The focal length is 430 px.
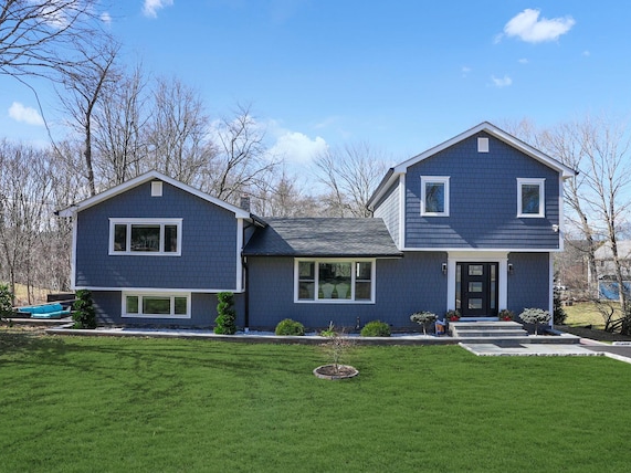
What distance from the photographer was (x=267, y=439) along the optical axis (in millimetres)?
5656

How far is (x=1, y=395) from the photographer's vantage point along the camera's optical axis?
7232 mm

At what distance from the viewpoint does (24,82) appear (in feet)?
27.6

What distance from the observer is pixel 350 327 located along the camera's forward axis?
14.2m

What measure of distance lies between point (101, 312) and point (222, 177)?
17330mm

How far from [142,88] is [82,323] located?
17727mm

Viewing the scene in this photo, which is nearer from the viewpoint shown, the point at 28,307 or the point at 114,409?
the point at 114,409

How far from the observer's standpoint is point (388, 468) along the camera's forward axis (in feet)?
16.2

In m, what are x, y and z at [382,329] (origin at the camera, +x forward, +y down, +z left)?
(13.00, 2.83, -2.04)

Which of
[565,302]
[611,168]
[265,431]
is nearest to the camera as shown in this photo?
[265,431]

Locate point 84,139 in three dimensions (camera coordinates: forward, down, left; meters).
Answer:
(24.49, -5.60, 13.38)

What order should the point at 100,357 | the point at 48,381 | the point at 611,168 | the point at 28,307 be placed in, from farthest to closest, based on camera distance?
the point at 611,168 > the point at 28,307 > the point at 100,357 > the point at 48,381

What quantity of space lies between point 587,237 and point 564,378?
14.6m

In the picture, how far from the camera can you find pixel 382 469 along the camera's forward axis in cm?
491

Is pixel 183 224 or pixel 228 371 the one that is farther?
pixel 183 224

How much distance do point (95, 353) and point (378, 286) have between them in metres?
8.60

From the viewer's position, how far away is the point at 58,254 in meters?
26.3

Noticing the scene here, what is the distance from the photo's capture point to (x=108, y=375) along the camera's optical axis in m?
8.56

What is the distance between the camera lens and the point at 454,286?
14.4 metres

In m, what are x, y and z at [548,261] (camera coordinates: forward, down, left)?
(14.58, 0.84, -7.87)

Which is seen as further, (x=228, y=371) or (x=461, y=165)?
(x=461, y=165)

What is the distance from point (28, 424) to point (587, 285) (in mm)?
22100

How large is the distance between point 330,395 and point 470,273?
8693mm
